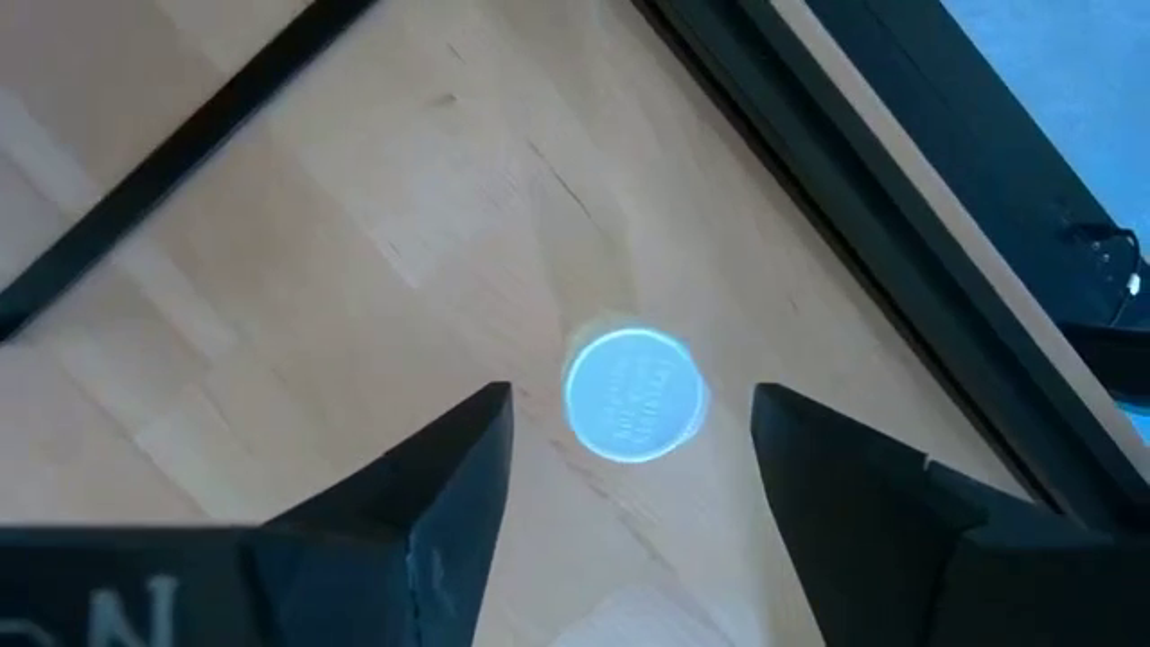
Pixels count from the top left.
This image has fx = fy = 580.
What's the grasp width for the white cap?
2.6 centimeters
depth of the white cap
11.1 centimeters
